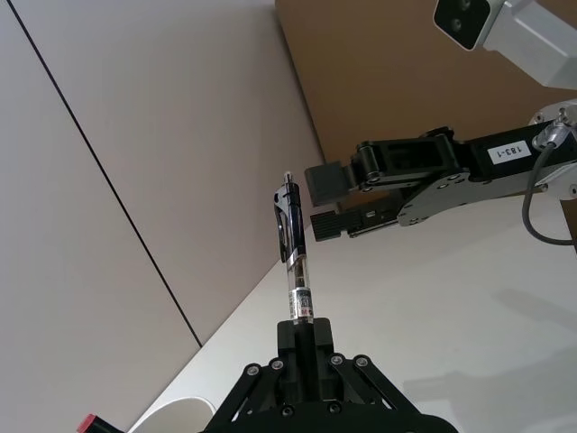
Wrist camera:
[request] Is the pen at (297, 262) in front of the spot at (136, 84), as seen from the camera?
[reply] Yes
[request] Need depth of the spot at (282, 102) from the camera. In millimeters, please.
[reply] 870 mm
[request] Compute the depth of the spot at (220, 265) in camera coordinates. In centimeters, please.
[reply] 66.2 cm
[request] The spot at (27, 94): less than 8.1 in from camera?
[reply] No
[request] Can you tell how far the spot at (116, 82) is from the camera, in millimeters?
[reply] 524 mm
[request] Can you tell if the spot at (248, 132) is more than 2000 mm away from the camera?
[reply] No
